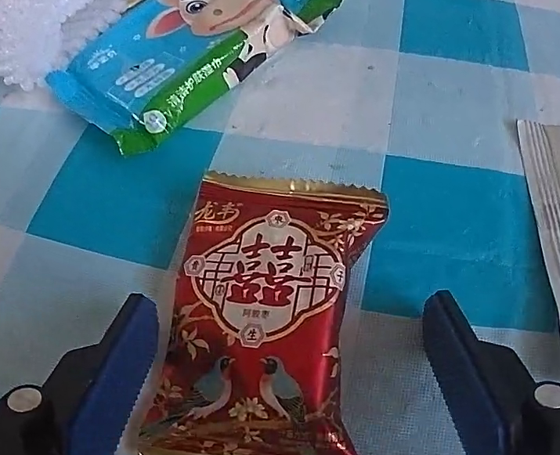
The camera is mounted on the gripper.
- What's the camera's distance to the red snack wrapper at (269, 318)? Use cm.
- About 11.1 cm.
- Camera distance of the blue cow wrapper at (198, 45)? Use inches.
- About 6.8 in.
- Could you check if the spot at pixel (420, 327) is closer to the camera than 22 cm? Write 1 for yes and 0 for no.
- 1
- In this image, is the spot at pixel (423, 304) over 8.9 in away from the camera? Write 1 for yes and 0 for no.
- 0
